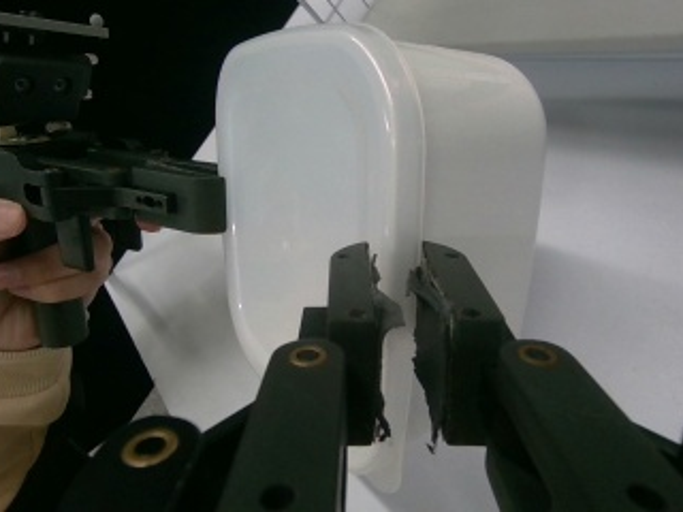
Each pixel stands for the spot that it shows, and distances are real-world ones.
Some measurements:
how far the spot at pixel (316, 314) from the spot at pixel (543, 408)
Approximately 1.8 in

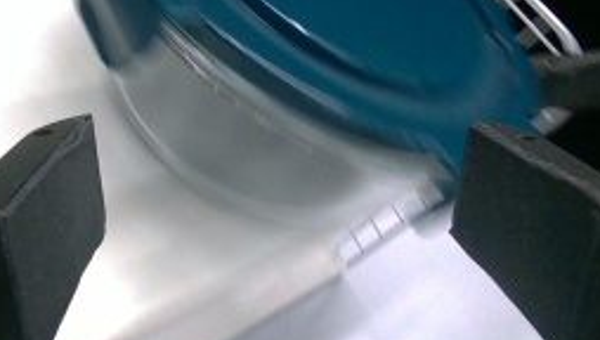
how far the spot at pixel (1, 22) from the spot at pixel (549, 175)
Approximately 17.4 in

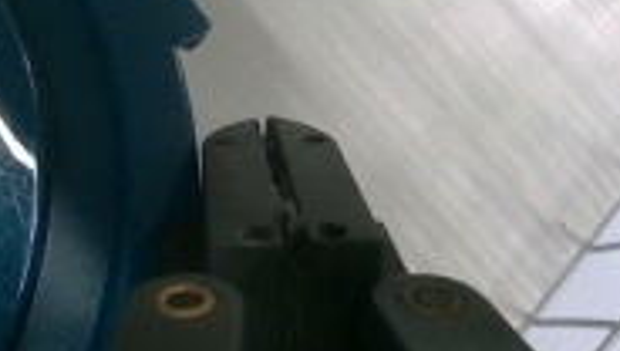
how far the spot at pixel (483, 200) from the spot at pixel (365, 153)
Approximately 1.2 in

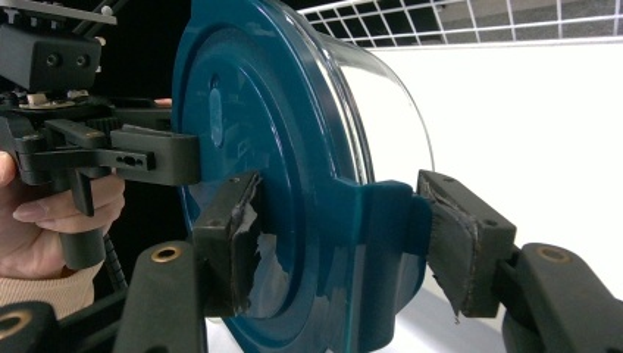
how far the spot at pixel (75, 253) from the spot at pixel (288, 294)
Approximately 7.4 in

